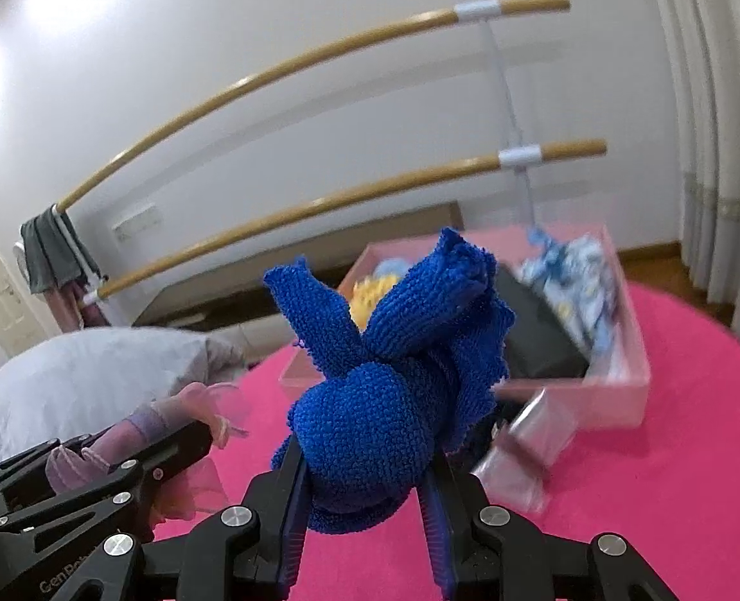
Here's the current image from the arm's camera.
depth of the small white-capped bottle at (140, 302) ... Not in this picture.
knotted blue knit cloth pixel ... (399, 370)
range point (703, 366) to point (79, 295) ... 71 inches.
